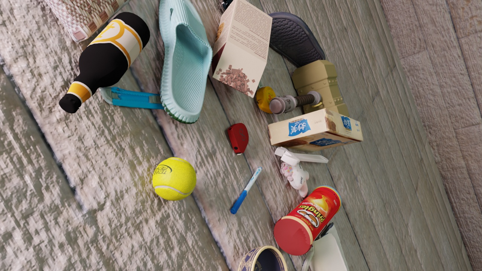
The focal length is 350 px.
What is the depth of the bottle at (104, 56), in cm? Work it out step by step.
Edge pixels: (142, 19), (61, 108)
Actual size across the line of sight ≈ 16.8 cm
Size in the image = sqrt((142 - 61)^2 + (108 - 19)^2) = 120 px
Distance = focal length * actual size / size in the image = 350 * 16.8 / 120 = 49.0 cm
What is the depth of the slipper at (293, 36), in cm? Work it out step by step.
Edge pixels: (273, 12), (305, 65)
Actual size across the line of sight ≈ 17.0 cm
Size in the image = sqrt((305 - 273)^2 + (65 - 12)^2) = 62 px
Distance = focal length * actual size / size in the image = 350 * 17.0 / 62 = 96.0 cm
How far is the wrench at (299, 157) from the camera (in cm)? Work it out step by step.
Edge pixels: (274, 151), (327, 162)
Actual size across the line of sight ≈ 14.0 cm
Size in the image = sqrt((327 - 274)^2 + (162 - 151)^2) = 54 px
Distance = focal length * actual size / size in the image = 350 * 14.0 / 54 = 90.7 cm
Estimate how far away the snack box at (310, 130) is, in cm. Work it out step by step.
Edge pixels: (270, 142), (359, 122)
Actual size across the line of sight ≈ 22.7 cm
Size in the image = sqrt((359 - 270)^2 + (142 - 122)^2) = 91 px
Distance = focal length * actual size / size in the image = 350 * 22.7 / 91 = 87.3 cm
